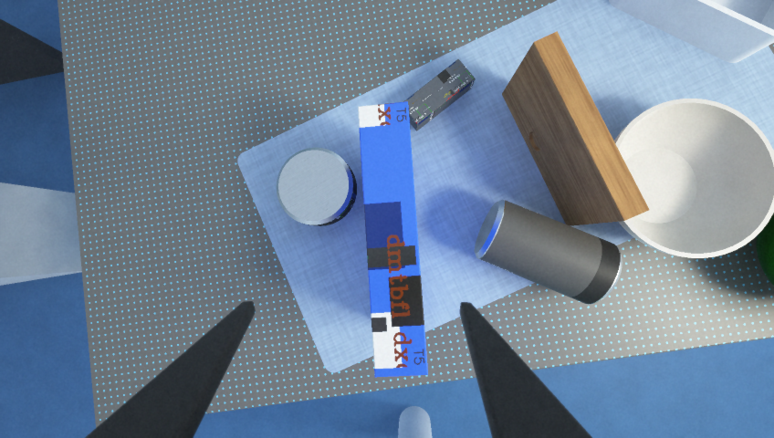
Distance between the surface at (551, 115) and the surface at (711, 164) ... 7.8 in
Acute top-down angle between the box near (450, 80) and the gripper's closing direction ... 38°
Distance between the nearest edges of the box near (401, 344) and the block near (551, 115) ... 4.9 in
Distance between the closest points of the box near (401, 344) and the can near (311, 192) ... 1.0 in
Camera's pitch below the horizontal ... 85°
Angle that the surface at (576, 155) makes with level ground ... 90°
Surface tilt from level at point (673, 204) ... 0°
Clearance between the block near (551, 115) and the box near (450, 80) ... 1.4 in
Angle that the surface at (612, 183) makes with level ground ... 0°
